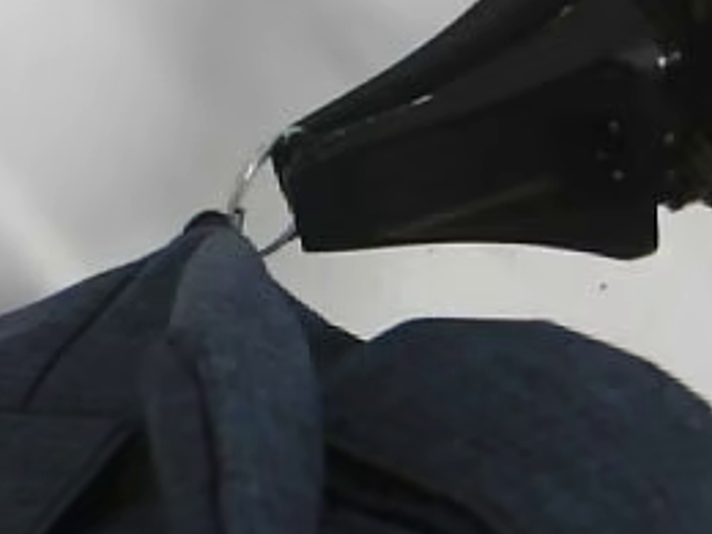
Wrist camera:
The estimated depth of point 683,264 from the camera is 467 mm.
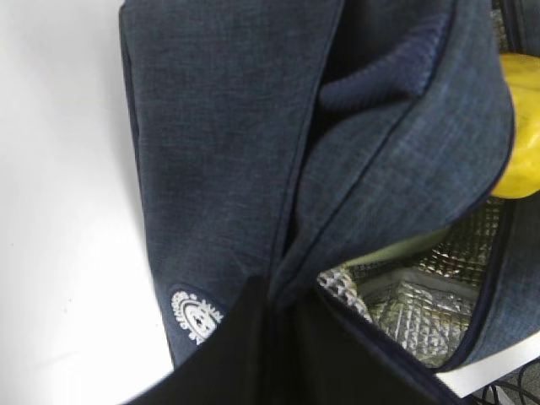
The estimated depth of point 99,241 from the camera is 295 mm.
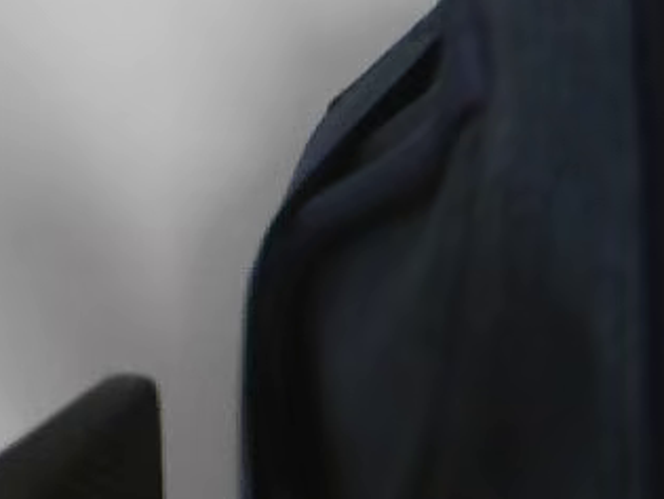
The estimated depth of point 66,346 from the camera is 371 mm.
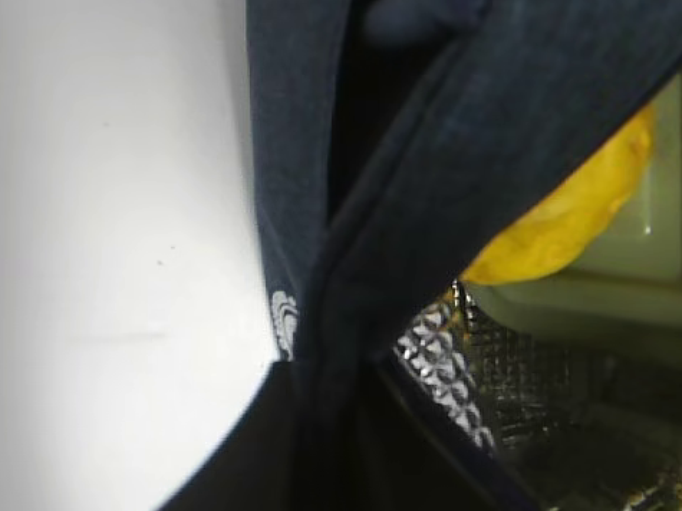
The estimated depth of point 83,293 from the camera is 278 mm.
